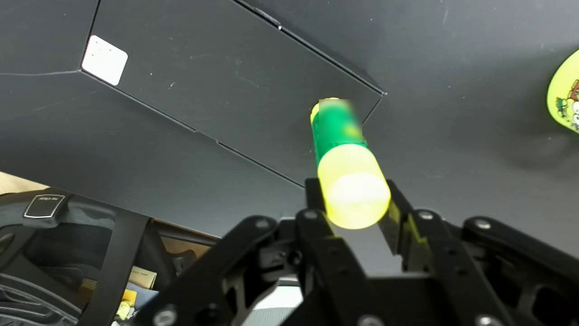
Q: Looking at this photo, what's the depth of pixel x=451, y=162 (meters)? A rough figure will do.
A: 0.35m
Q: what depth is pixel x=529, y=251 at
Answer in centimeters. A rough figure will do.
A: 10cm
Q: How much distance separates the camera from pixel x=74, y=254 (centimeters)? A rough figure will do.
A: 72cm
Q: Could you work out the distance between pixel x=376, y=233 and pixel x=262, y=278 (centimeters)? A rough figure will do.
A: 30cm
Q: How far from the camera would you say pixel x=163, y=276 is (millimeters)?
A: 819mm
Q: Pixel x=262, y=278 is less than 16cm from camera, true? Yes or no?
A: Yes
